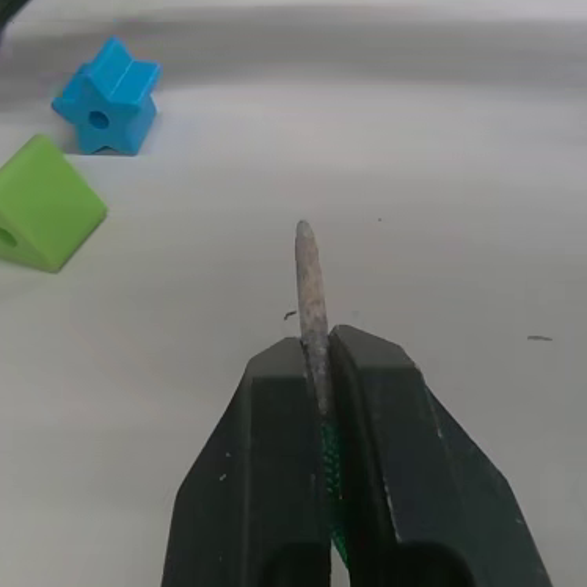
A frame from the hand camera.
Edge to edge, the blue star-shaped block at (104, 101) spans 3.2 centimetres.
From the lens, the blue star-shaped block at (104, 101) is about 21.1 centimetres away.
